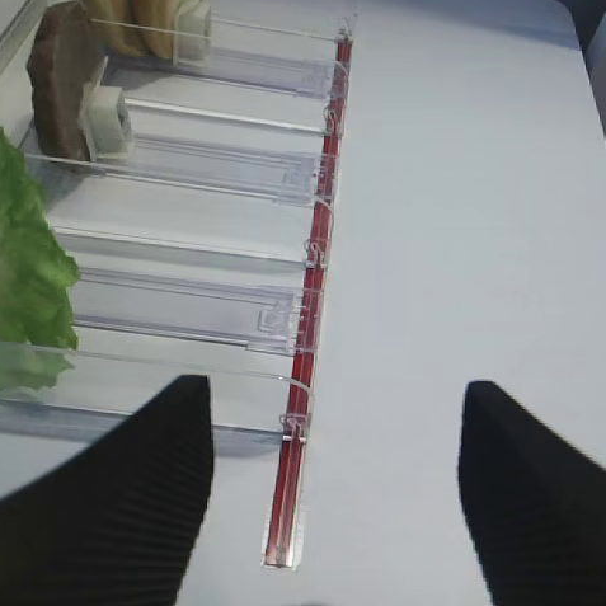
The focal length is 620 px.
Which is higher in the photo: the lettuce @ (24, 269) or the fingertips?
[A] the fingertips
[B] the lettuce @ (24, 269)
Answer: [B]
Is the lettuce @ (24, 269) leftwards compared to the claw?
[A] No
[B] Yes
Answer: [B]
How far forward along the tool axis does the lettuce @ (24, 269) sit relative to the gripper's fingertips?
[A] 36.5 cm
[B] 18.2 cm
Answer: [B]
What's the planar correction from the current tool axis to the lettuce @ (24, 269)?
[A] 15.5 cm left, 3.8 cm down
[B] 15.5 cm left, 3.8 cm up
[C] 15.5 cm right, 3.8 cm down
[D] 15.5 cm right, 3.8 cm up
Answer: [A]
